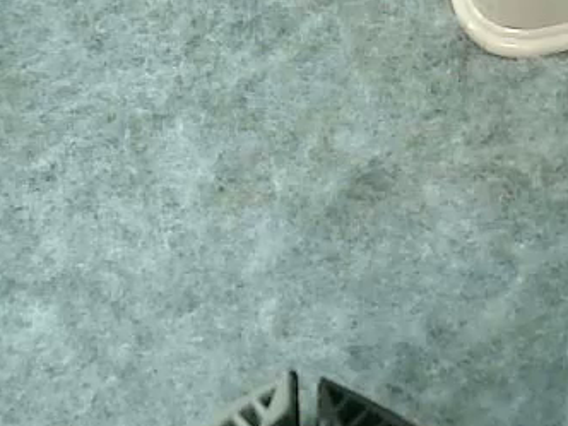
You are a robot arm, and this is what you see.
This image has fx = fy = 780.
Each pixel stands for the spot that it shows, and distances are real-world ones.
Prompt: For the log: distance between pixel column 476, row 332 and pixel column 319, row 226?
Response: 1.6 inches

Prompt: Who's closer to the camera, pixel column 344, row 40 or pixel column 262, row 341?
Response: pixel column 262, row 341

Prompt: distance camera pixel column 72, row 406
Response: 6.4 inches

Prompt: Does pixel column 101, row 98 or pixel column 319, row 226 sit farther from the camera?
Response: pixel column 101, row 98

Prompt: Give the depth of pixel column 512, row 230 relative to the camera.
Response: 6.3 inches

